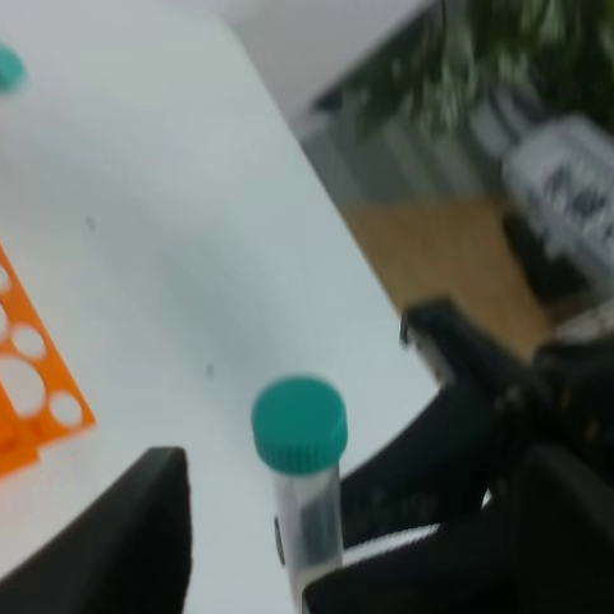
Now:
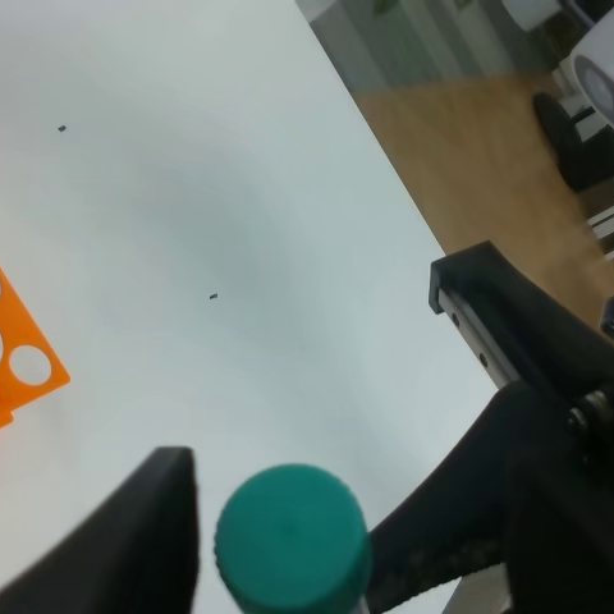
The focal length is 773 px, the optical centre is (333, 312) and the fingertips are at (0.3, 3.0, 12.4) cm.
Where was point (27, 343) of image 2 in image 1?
[64, 391]
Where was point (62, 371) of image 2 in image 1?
[90, 416]
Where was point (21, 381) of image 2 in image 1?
[58, 421]
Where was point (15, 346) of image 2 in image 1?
[55, 393]
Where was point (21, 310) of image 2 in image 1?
[61, 365]
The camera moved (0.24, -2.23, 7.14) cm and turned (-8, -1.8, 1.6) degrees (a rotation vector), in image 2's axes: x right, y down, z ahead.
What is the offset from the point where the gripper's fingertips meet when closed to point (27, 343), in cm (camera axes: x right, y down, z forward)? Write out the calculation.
In image 1: (64, 391)
Lens distortion: small
With the camera's turn undone = (64, 391) rotated by (8, 1.8, -1.6) degrees = (93, 290)
Parallax in x = 93 - 27 = 66 px
Pixels from centre = 93 - 333 = -240 px
Depth = (focal length * move right - pixels from centre * move ahead) / parallax = (773 * 0.24 - (-240) * 7.14) / 66 = (185.52 - (-1713.6)) / 66 = 1899.12 / 66 = 28.8 cm
Right of the camera = (x - centre x) * depth / focal length = (27 - 333) * 28.8 / 773 = -11.4 cm
Down from the camera = (y - centre y) * depth / focal length = (343 - 312) * 28.8 / 773 = 1.2 cm
From the fingertips = (right, down, depth) - fingertips = (-11.4, 1.2, 28.8) - (0.3, 3.0, 12.4) = (-11.7, -1.8, 16.4) cm
Between the fingers? no
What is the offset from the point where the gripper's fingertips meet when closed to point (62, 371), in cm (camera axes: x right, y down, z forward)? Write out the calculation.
In image 1: (90, 416)
Lens distortion: small
With the camera's turn undone = (90, 416) rotated by (8, 1.8, -1.6) degrees = (120, 313)
Parallax in x = 120 - 62 = 58 px
Pixels from centre = 120 - 333 = -213 px
Depth = (focal length * move right - pixels from centre * move ahead) / parallax = (773 * 0.24 - (-213) * 7.14) / 58 = (185.52 - (-1520.82)) / 58 = 1706.34 / 58 = 29.4 cm
Right of the camera = (x - centre x) * depth / focal length = (62 - 333) * 29.4 / 773 = -10.3 cm
Down from the camera = (y - centre y) * depth / focal length = (371 - 312) * 29.4 / 773 = 2.2 cm
From the fingertips = (right, down, depth) - fingertips = (-10.3, 2.2, 29.4) - (0.3, 3.0, 12.4) = (-10.6, -0.8, 17.0) cm
Between the fingers? no
